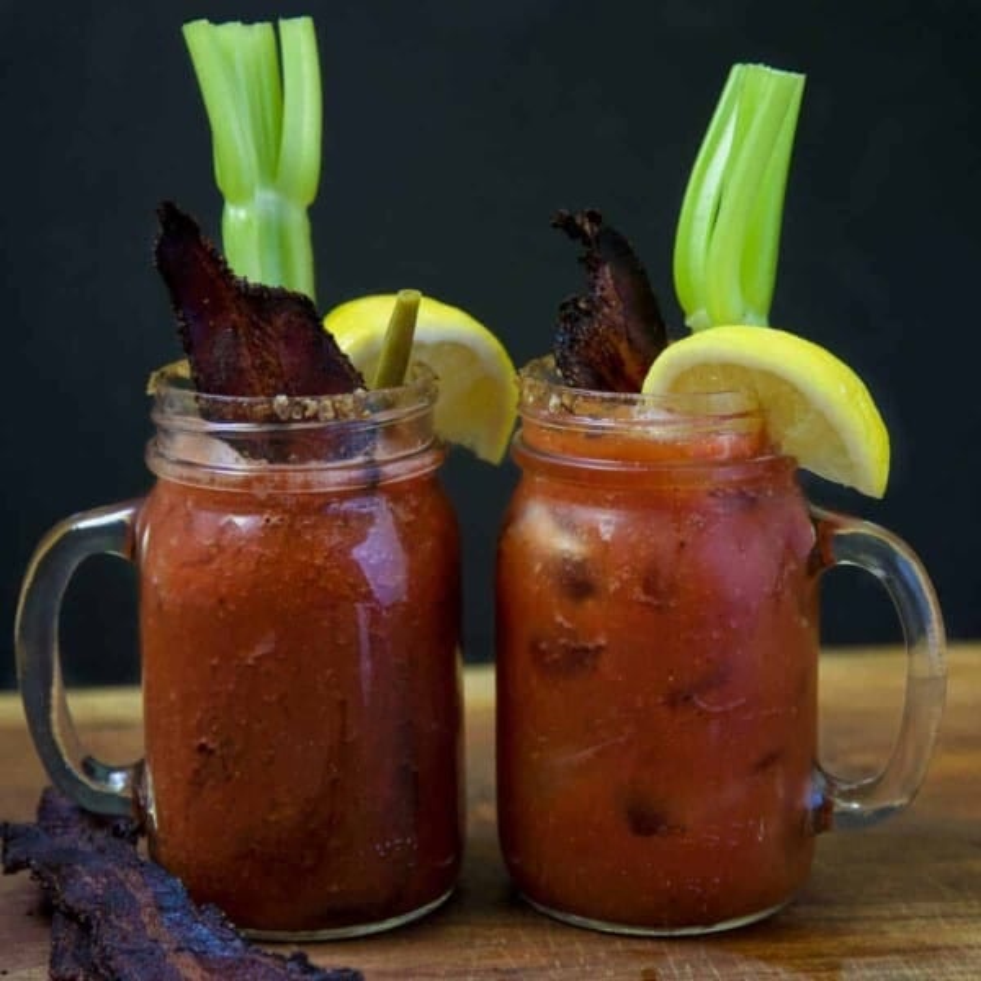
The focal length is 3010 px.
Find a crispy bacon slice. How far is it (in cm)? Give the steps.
Pixel: (244, 324)
Edges: (156, 247), (329, 394)
Apparent size = sqrt((329 - 156)^2 + (394 - 247)^2) = 227 px
Real size ≈ 5.5 cm
Depth = focal length * real size / apparent size = 3010 * 5.5 / 227 = 72.9 cm
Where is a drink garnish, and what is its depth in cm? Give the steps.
Pixel: (262, 141)
Edges: (252, 26), (278, 285)
Apparent size = sqrt((278 - 252)^2 + (285 - 26)^2) = 260 px
Real size ≈ 6.5 cm
Depth = focal length * real size / apparent size = 3010 * 6.5 / 260 = 75.2 cm
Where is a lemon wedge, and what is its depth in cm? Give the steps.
Pixel: (788, 398)
Edges: (684, 339), (886, 453)
Apparent size = sqrt((886 - 684)^2 + (453 - 339)^2) = 232 px
Real size ≈ 5.6 cm
Depth = focal length * real size / apparent size = 3010 * 5.6 / 232 = 72.7 cm
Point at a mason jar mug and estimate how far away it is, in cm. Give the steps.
Pixel: (679, 661)
Edges: (654, 401), (698, 931)
Apparent size = sqrt((698 - 654)^2 + (931 - 401)^2) = 532 px
Real size ≈ 13.1 cm
Depth = focal length * real size / apparent size = 3010 * 13.1 / 532 = 74.1 cm
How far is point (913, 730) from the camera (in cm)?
76.6
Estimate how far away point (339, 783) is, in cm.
74.1
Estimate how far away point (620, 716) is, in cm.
73.9
